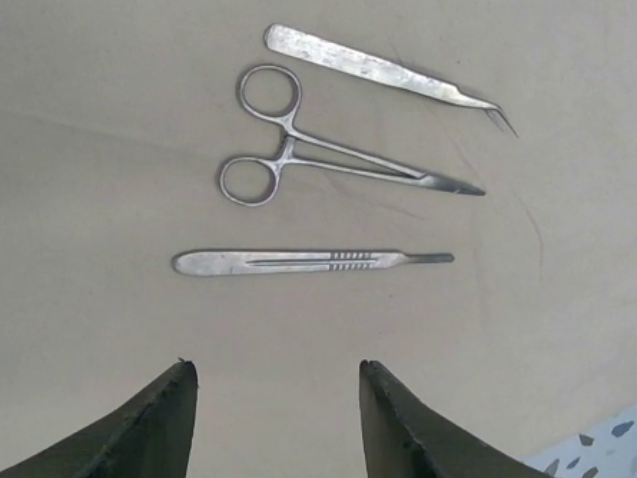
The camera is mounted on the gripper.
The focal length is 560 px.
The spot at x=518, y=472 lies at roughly 76 mm from the camera.
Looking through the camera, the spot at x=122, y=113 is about 210 mm away.
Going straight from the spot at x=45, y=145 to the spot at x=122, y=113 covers 30 mm.
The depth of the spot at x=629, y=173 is 297 mm.
